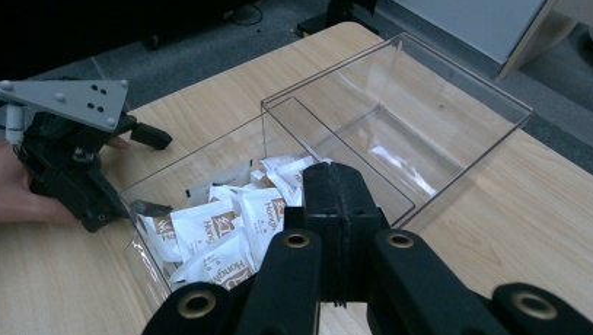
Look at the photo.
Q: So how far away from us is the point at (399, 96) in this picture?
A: 39.6cm
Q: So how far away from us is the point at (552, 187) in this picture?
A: 35.9cm
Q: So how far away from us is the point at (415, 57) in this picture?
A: 34.7cm
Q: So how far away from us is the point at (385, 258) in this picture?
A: 6.6cm
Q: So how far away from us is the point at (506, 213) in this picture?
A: 33.8cm
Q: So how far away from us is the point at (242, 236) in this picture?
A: 24.0cm
